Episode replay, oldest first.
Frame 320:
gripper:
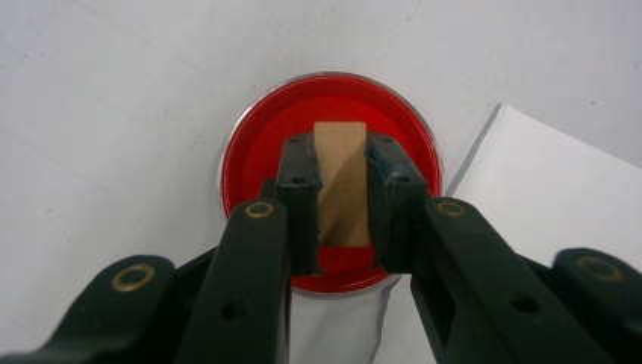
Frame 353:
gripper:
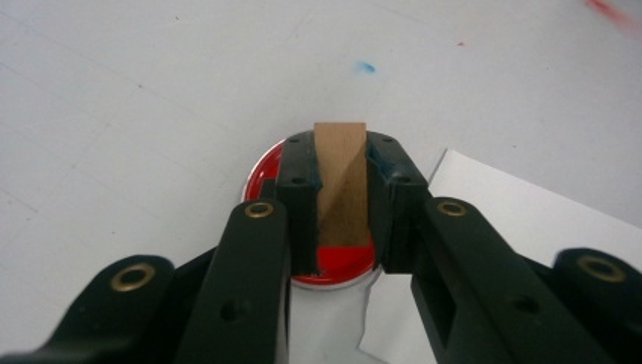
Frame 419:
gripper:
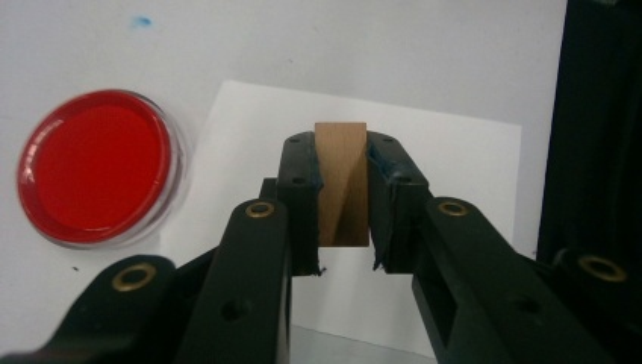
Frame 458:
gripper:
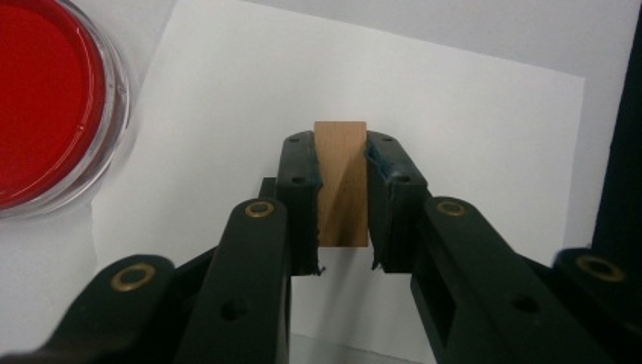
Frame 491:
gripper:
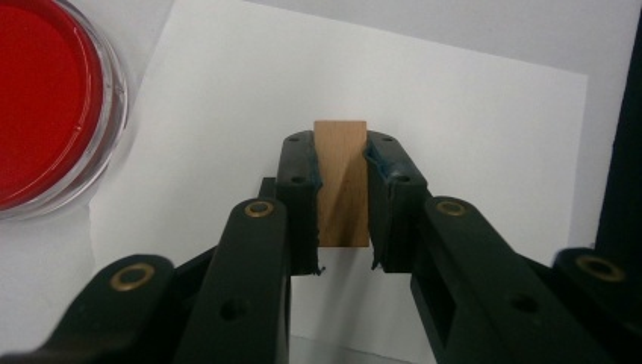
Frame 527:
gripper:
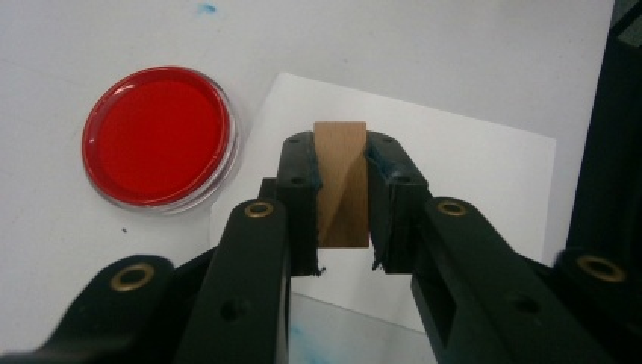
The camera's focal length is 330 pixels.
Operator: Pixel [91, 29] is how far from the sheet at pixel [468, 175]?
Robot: 238 mm
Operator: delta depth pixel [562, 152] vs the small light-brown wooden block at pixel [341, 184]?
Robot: 63 mm
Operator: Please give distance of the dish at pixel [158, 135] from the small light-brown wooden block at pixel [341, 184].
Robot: 113 mm
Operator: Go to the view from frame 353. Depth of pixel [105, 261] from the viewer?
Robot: 167 mm
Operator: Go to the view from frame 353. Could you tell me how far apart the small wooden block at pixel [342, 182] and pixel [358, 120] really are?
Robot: 93 mm
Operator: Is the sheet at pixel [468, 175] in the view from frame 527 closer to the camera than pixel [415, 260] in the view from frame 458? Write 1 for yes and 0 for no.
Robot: 0
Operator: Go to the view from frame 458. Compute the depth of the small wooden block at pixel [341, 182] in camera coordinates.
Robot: 101 mm
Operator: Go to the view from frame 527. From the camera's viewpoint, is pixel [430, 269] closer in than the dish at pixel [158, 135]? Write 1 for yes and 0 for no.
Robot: 1
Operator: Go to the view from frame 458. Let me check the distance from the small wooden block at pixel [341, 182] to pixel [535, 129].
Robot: 74 mm
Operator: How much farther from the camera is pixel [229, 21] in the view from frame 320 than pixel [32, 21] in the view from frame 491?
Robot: 28 mm
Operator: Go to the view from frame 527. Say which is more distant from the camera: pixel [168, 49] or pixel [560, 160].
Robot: Pixel [168, 49]
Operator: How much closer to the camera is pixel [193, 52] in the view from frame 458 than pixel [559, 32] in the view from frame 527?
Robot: 64 mm
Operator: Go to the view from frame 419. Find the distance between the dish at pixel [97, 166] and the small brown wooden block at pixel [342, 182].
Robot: 127 mm
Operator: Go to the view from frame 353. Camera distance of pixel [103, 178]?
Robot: 181 mm
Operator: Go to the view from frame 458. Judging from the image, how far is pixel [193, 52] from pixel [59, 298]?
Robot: 96 mm
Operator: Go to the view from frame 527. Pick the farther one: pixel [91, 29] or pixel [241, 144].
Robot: Pixel [91, 29]
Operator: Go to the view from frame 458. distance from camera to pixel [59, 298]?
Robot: 110 mm
